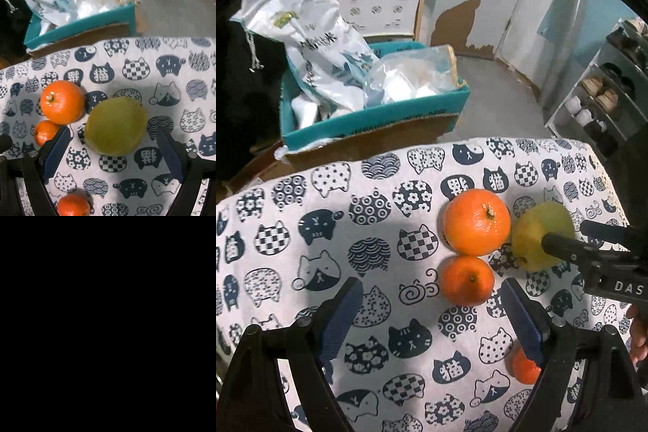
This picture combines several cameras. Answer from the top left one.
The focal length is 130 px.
What width must the gripper clear to close on the yellow-green fruit @ <116, 124>? No need to be exact.
66 millimeters
